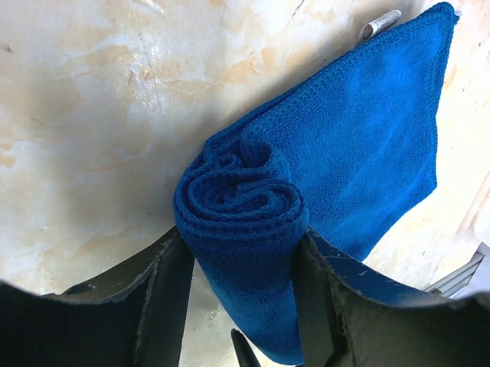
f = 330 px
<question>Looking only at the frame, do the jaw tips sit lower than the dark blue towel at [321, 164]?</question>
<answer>yes</answer>
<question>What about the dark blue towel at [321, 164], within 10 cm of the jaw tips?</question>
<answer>yes</answer>
